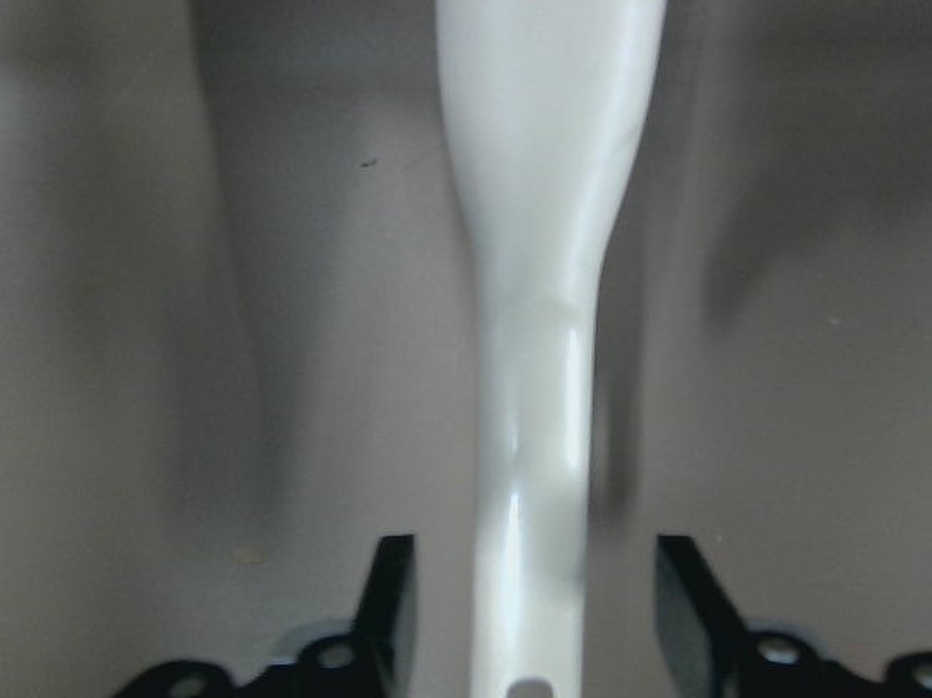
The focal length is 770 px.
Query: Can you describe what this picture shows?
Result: A glossy white utensil with a narrow handle lies on a plain grey surface, with two dark gripper fingers on either side of its lower end.
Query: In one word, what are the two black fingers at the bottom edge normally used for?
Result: Gripping
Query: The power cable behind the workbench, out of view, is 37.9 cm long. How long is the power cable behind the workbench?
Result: The power cable is 37.9 cm long.
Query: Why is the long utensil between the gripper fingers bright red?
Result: It's white, not red.
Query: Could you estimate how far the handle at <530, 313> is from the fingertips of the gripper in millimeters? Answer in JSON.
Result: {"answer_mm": 56}
